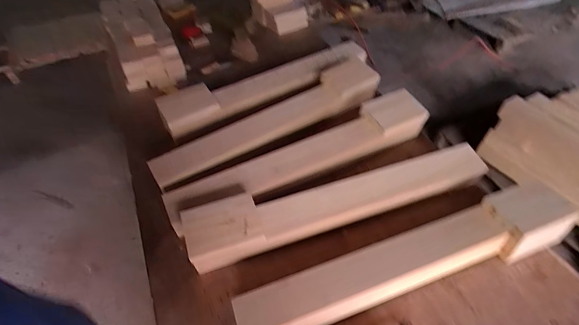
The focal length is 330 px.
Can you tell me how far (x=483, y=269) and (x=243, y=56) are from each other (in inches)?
41.60

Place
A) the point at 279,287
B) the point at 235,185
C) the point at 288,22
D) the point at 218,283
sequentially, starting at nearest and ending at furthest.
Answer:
the point at 279,287, the point at 218,283, the point at 235,185, the point at 288,22

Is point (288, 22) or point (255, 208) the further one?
point (288, 22)

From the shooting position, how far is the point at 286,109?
3.261ft

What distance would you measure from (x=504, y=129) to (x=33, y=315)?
6.397 ft

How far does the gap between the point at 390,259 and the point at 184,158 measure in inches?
22.06

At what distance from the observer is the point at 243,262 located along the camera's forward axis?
0.746 meters

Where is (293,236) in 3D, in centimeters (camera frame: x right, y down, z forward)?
(0.9, 16.6, 74.4)

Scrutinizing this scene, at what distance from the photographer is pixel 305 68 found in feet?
3.698

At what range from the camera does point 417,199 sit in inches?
32.74

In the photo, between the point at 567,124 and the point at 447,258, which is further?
the point at 567,124

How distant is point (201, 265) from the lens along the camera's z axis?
26.96 inches

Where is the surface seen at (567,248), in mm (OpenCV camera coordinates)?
(1389, 429, 1654)

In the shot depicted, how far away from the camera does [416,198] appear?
2.696 feet

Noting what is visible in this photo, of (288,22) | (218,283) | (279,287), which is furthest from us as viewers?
(288,22)

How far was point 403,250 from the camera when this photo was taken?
674 mm

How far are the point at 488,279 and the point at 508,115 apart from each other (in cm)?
123.2

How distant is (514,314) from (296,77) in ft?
2.828

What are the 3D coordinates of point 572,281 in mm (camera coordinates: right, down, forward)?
(597, 252, 699)

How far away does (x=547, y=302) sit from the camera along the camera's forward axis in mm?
675

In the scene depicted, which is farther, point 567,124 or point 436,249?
point 567,124

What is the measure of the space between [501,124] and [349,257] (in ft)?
4.744

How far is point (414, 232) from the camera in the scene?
710 millimetres
